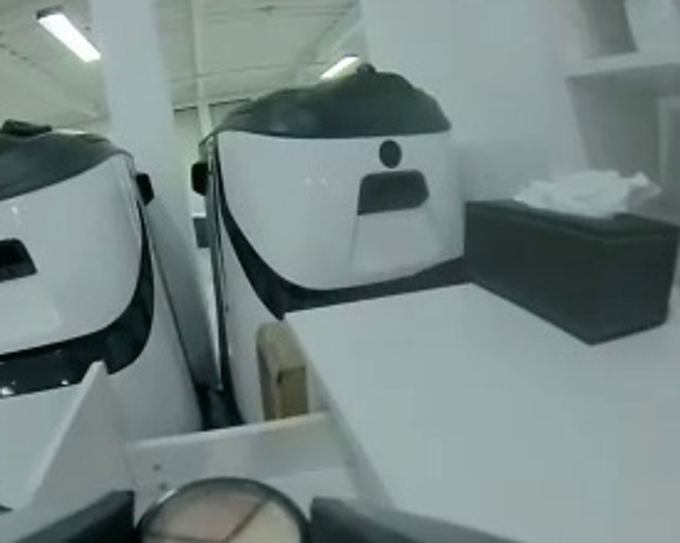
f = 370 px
Let me know whether the spot at <55, 288> is farther from the camera than 110cm.
=> Nope.
How far does the spot at <8, 194> lie from the point of view of this shot?
=> 48.0cm.
Work out how far the spot at <475, 430> is from the camera's viewpoint.
=> 21.8cm.
camera to the spot at <316, 38> distance pls
=> 425.7cm.
How far does the spot at <465, 115> lie from the point of view of this shot?
=> 97.9cm.
Which one's nearer, the spot at <286, 199> or the spot at <197, 338>?
=> The spot at <286, 199>.
